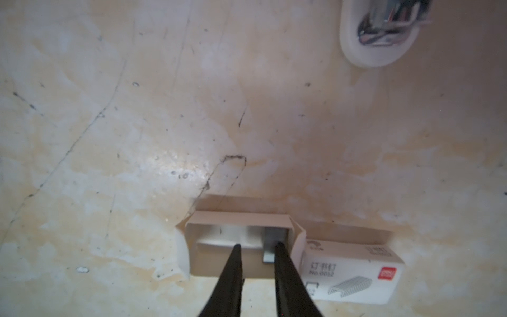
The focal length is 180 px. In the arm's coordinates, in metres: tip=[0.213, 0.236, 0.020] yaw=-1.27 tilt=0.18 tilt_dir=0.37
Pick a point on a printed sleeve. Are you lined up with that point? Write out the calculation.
Printed sleeve: pixel (354, 274)
Spot straight below the gripper: (255, 249)
Gap right in the picture: about 0.052 m
Gap up in the picture: about -0.009 m
Picture right, in the arm's axes = (cos(yaw), sin(yaw)) = (cos(-1.27), sin(-1.27)) = (0.296, -0.955)
Picture up, in the arm's axes = (-sin(yaw), cos(yaw)) = (0.955, 0.296)
Move = gap right * picture right + gap up * picture up = 0.052 * (0.296, -0.955) + (-0.009) * (0.955, 0.296) = (0.007, -0.052) m
New position = tip + move = (0.213, 0.236) + (0.007, -0.052) = (0.220, 0.184) m
Length of the move = sqrt(0.007^2 + (-0.052)^2) = 0.052 m
Lined up (within 0.02 m)? 0.052 >= 0.02, so no
